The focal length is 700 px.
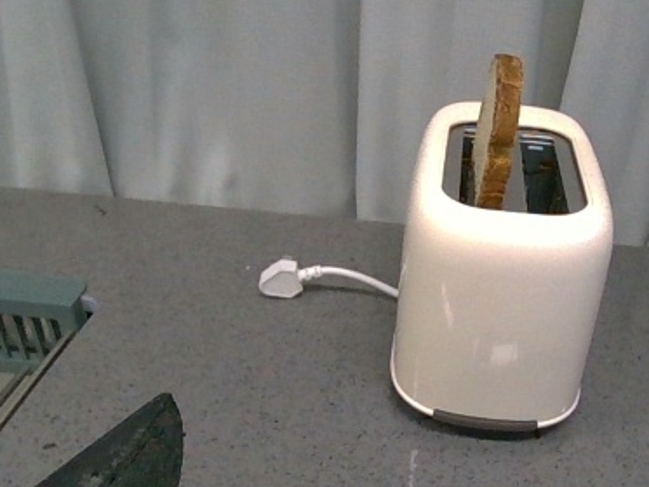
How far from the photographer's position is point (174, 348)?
567 mm

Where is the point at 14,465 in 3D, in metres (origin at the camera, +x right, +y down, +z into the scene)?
(-0.201, 0.145, 0.466)

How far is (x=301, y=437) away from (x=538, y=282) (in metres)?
0.196

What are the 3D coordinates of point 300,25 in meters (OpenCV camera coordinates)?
(-0.021, -0.201, 0.663)

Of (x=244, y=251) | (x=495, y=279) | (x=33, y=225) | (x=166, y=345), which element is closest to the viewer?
(x=495, y=279)

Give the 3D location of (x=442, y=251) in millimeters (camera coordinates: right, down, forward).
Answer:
(70, 5, 409)

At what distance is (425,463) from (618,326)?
0.245m

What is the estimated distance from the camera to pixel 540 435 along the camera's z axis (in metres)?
0.472

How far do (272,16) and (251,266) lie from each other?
23.2cm

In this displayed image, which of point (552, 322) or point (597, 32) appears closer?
point (552, 322)

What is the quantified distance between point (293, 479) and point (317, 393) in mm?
83

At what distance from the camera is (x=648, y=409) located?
1.612ft

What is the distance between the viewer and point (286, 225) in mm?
748

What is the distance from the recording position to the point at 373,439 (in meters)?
0.473

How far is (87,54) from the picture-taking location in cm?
73.1

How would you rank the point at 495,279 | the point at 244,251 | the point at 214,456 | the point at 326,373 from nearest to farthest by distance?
the point at 495,279
the point at 214,456
the point at 326,373
the point at 244,251

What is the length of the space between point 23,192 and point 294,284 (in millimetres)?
386

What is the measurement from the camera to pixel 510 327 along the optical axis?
0.417m

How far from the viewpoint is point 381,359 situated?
547mm

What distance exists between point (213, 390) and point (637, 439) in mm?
311

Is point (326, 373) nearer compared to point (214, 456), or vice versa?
point (214, 456)

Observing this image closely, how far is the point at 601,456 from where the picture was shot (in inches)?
17.80

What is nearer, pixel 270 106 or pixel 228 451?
pixel 228 451
